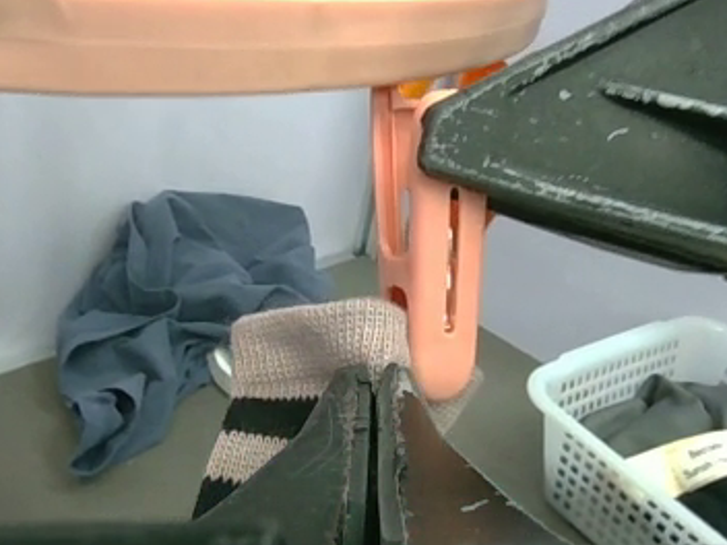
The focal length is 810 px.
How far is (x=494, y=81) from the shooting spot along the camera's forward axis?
0.142 m

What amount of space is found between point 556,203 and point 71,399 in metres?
0.522

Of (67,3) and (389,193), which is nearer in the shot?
(67,3)

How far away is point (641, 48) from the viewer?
14.6 cm

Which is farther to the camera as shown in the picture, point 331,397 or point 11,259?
point 11,259

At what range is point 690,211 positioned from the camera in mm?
149

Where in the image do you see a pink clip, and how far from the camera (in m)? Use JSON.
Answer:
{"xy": [432, 283], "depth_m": 0.153}

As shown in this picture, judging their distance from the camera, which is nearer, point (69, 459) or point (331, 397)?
point (331, 397)

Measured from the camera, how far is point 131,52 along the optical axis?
0.396 ft

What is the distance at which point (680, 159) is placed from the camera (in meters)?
0.148

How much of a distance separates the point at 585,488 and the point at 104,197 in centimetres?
45.0

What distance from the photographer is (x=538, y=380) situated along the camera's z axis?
592 millimetres

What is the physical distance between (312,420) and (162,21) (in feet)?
0.207

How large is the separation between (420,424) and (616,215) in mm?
57

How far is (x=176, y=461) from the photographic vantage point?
594 mm

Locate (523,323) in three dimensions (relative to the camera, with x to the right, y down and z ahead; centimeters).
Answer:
(17.2, 5.4, 86.7)

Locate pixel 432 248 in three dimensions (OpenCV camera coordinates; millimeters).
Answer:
(13, -4, 153)

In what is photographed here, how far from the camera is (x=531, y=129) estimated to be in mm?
143
